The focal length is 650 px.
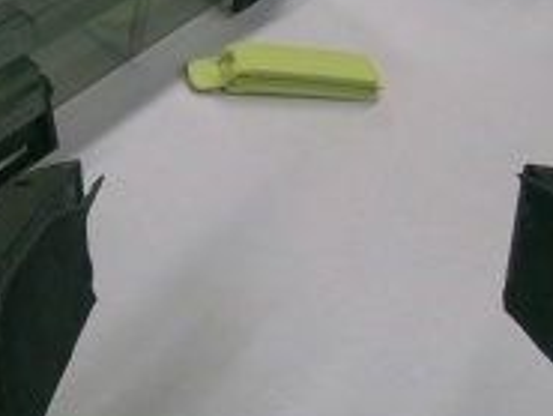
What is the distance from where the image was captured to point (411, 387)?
0.543 feet

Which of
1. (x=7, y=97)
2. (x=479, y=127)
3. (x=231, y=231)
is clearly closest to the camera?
(x=7, y=97)

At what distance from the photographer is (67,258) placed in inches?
3.53

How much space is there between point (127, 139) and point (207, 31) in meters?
0.06

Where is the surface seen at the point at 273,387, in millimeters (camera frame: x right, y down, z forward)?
(-1, 43, 155)

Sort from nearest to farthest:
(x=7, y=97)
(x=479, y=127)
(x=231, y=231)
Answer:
(x=7, y=97), (x=231, y=231), (x=479, y=127)

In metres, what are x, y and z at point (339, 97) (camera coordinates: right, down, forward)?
(0.020, -0.037, 0.217)

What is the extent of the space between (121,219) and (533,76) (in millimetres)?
179

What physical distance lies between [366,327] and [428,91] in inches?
4.06

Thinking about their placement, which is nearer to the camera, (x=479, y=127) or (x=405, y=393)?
(x=405, y=393)

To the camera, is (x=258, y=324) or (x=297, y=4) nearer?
(x=258, y=324)

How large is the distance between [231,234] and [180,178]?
0.074 feet

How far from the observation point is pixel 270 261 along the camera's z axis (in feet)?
0.57

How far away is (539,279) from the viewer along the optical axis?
3.87 inches

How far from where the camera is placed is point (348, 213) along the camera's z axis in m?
0.19

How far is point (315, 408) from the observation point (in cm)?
15.5

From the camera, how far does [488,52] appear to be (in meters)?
0.26

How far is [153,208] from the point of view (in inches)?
6.84

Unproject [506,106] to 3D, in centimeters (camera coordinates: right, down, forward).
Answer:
(8.5, -3.8, 24.5)

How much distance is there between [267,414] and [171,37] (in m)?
0.13

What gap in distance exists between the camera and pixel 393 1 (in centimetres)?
26.6

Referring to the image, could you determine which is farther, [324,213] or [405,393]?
[324,213]

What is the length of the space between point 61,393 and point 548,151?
7.21 inches
